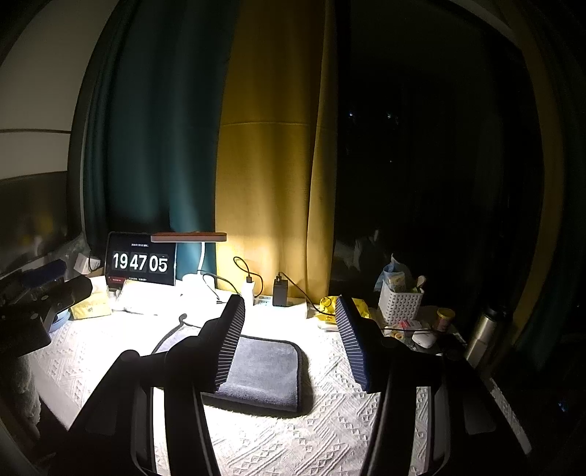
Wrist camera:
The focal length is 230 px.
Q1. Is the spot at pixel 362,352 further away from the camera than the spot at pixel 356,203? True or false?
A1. False

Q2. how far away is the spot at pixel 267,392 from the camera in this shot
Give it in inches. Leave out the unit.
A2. 12.6

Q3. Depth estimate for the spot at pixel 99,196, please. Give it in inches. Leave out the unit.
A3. 22.5

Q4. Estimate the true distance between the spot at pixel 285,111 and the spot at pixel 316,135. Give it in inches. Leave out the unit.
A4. 4.1

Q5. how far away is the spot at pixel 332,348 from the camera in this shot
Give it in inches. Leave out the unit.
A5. 18.6

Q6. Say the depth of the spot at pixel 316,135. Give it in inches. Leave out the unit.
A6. 18.2

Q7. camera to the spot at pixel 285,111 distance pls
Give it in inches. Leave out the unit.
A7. 18.9

